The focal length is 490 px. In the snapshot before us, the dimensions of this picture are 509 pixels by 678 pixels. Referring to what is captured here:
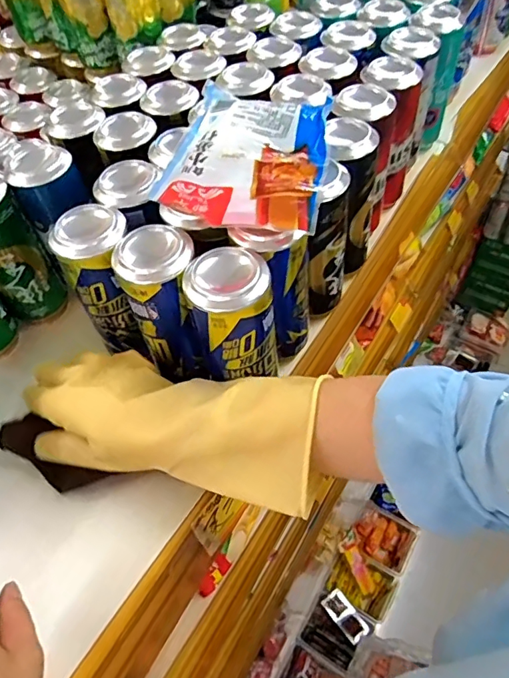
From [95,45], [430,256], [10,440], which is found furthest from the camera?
[430,256]

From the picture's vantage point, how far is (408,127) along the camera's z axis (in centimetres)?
52.6

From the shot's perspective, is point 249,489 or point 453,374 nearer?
point 453,374

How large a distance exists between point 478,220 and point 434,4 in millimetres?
1246

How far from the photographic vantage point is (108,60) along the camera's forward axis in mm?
660

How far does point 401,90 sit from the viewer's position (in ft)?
1.591

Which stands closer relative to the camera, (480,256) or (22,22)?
(22,22)

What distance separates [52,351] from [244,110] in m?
0.345

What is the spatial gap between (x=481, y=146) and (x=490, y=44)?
0.970ft

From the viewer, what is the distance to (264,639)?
4.332ft

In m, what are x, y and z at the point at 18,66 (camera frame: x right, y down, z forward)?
(-0.342, -0.396, 0.706)

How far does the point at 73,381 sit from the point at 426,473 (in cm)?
27.5

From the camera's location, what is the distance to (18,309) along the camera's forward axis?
1.737ft

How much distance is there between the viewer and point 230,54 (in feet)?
1.871

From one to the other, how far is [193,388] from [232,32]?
0.453m

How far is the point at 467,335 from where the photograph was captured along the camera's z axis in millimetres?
1986

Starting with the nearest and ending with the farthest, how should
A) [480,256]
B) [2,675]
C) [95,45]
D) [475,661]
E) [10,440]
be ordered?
[2,675] < [475,661] < [10,440] < [95,45] < [480,256]

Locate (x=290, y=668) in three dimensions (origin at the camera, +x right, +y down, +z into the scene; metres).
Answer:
(0.102, 0.930, 1.372)

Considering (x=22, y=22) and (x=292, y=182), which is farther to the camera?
(x=22, y=22)

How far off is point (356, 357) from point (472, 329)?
1477 millimetres

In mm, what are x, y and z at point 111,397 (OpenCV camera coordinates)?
(-110, 45, 375)

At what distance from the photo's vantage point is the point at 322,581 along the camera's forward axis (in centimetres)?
146.4

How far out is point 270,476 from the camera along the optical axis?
33.8 centimetres
